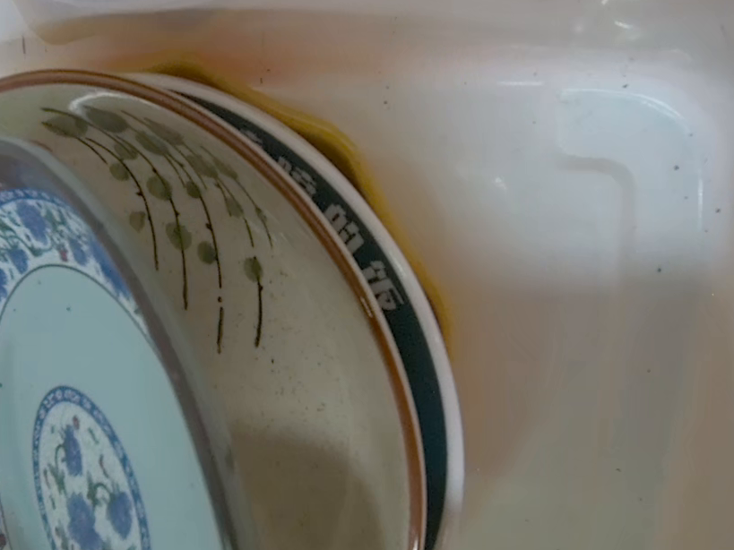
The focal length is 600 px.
Q1. How far apart, point to point, are the point at (x=709, y=185) and the point at (x=400, y=272) (m)?
A1. ~0.085 metres

Q2. Let me know whether the point at (x=400, y=272) is farther from the camera than 0.069 metres.
A2. yes

Q3. What's the range from the camera to the point at (x=583, y=192) (m)?
A3. ~0.175 metres

Q4. which one closer to camera, the point at (x=124, y=458) or the point at (x=605, y=426)?
A4. the point at (x=124, y=458)

Q5. Quick one: depth of the point at (x=107, y=326) (m)?
A5. ~0.113 metres

Q6. From where this photo was taken, how far away is the point at (x=548, y=374) (m)?
A6. ~0.188 metres

